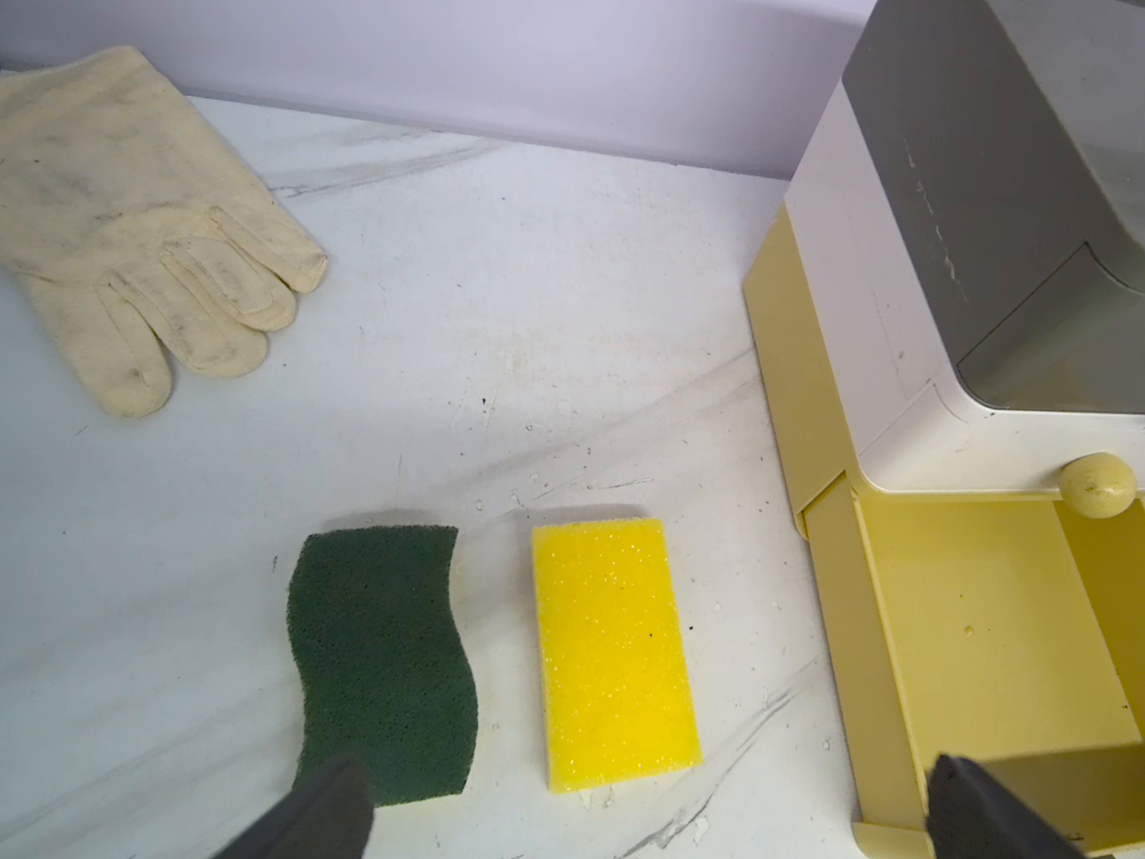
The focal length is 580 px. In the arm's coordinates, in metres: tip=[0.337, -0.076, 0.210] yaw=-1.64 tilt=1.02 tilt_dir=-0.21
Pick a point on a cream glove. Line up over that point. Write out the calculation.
Cream glove: at (95, 187)
Where the gripper would land: (559, 815)
Offset right in the image: about -0.289 m
Offset up in the image: about 0.294 m
Image right, in the arm's axes = (cos(yaw), sin(yaw)) = (cos(-1.64), sin(-1.64)) = (-0.069, -0.998)
Image up, in the arm's axes = (-sin(yaw), cos(yaw)) = (0.998, -0.069)
Move = offset right * image right + offset up * image up = -0.289 * (-0.069, -0.998) + 0.294 * (0.998, -0.069) = (0.313, 0.268) m
Target = tip + move = (0.337, -0.076) + (0.313, 0.268) = (0.650, 0.192) m
Distance to move = sqrt(0.313^2 + 0.268^2) = 0.412 m
Lined up before the move (within 0.02 m)? 0.412 >= 0.02, so no
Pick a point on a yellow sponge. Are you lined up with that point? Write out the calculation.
Yellow sponge: at (620, 715)
Where the gripper would land: (559, 815)
Offset right in the image: about 0.024 m
Offset up in the image: about 0.037 m
Image right, in the arm's axes = (cos(yaw), sin(yaw)) = (cos(-1.64), sin(-1.64)) = (-0.069, -0.998)
Image up, in the arm's axes = (-sin(yaw), cos(yaw)) = (0.998, -0.069)
Move = offset right * image right + offset up * image up = 0.024 * (-0.069, -0.998) + 0.037 * (0.998, -0.069) = (0.035, -0.027) m
Target = tip + move = (0.337, -0.076) + (0.035, -0.027) = (0.372, -0.103) m
Distance to move = sqrt(0.035^2 + (-0.027)^2) = 0.044 m
Lined up (within 0.02 m)? 0.044 >= 0.02, so no
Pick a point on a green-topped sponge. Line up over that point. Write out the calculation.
Green-topped sponge: at (380, 658)
Where the gripper would land: (559, 815)
Offset right in the image: about -0.083 m
Offset up in the image: about 0.055 m
Image right, in the arm's axes = (cos(yaw), sin(yaw)) = (cos(-1.64), sin(-1.64)) = (-0.069, -0.998)
Image up, in the arm's axes = (-sin(yaw), cos(yaw)) = (0.998, -0.069)
Move = offset right * image right + offset up * image up = -0.083 * (-0.069, -0.998) + 0.055 * (0.998, -0.069) = (0.061, 0.079) m
Target = tip + move = (0.337, -0.076) + (0.061, 0.079) = (0.398, 0.003) m
Distance to move = sqrt(0.061^2 + 0.079^2) = 0.100 m
Lined up before the move (within 0.02 m)? 0.100 >= 0.02, so no
